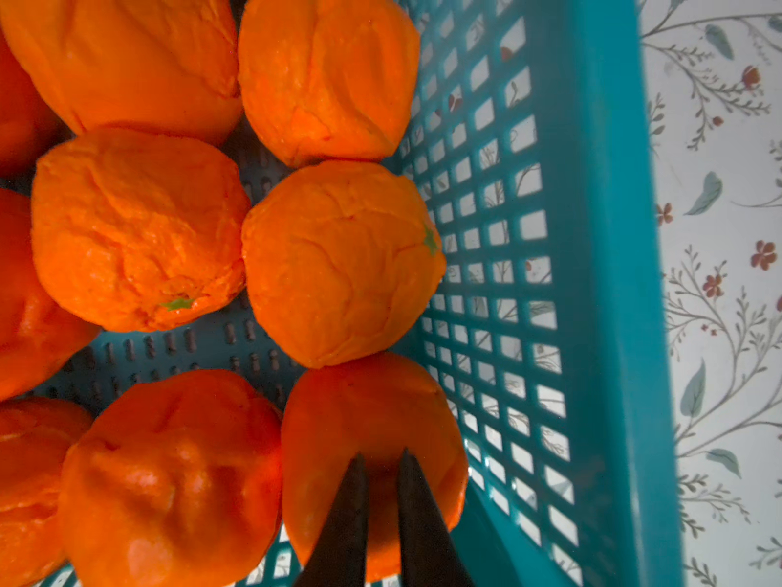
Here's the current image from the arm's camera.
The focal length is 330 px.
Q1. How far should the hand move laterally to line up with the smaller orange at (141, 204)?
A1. left: 7.0 centimeters

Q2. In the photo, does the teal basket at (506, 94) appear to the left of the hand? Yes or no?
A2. no

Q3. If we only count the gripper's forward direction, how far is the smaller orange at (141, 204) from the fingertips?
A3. 3.0 centimeters

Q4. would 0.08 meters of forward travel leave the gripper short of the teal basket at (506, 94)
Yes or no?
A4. no

